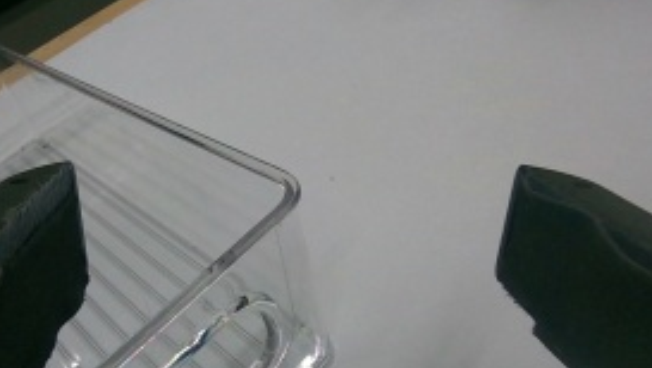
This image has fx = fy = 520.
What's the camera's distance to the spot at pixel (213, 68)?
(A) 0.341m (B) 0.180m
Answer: A
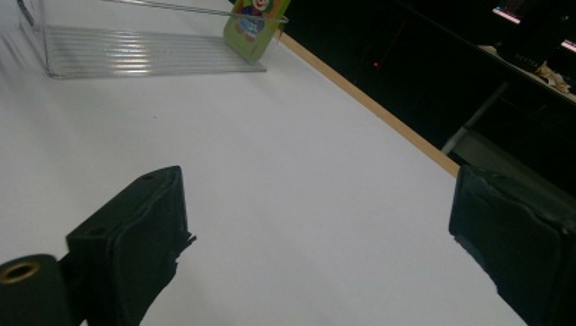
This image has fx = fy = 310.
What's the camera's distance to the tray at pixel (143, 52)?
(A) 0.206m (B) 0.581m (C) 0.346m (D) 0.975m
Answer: C
